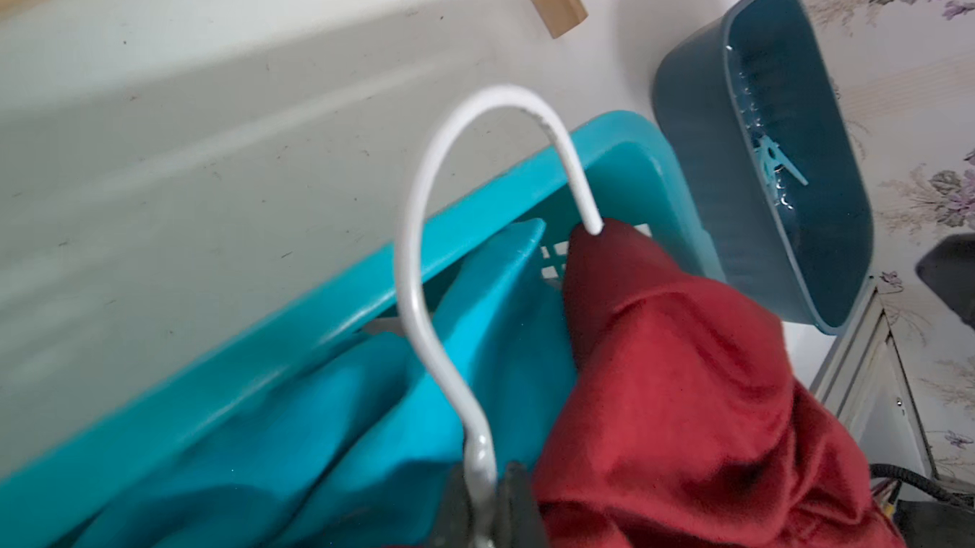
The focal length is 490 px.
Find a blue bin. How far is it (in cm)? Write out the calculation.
Pixel: (797, 279)
Edge pixels: (716, 21), (823, 331)
Span in pixels = √((823 - 716)² + (331 - 21)²) = 328 px
Actual span ≈ 21.9 cm
Depth = focal length · actual span / span in pixels = 490 · 21.9 / 328 = 32.7 cm
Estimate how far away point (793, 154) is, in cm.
44.9
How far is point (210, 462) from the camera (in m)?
0.114
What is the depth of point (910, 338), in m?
0.592
